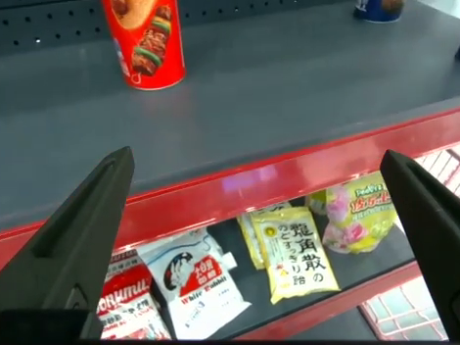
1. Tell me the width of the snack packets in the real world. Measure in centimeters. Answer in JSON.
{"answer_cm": 12.2}
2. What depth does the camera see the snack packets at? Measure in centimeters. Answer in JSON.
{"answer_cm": 63.7}
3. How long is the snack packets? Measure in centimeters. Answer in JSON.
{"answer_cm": 18.4}
